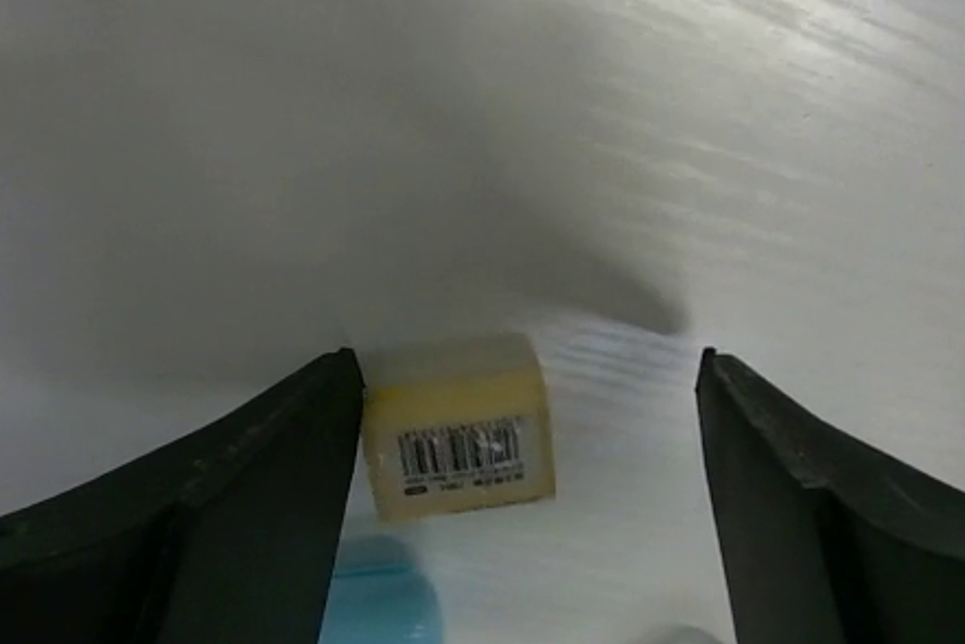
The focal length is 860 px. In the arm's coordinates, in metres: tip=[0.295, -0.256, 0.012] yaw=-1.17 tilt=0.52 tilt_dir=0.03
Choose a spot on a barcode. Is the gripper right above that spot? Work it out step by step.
Barcode: at (484, 447)
Where the gripper would land: (519, 354)
Gap right in the image ≈ -0.009 m
Gap up in the image ≈ -0.013 m
Image right, in the arm's axes = (cos(yaw), sin(yaw)) = (cos(-1.17), sin(-1.17)) = (0.390, -0.921)
Image up, in the arm's axes = (-sin(yaw), cos(yaw)) = (0.921, 0.390)
Move = gap right * image right + gap up * image up = -0.009 * (0.390, -0.921) + (-0.013) * (0.921, 0.390) = (-0.015, 0.003) m
New position = tip + move = (0.295, -0.256) + (-0.015, 0.003) = (0.280, -0.253) m
Length of the move = sqrt((-0.015)^2 + 0.003^2) = 0.015 m
Lined up (within 0.02 m)? 0.015 < 0.02, so yes
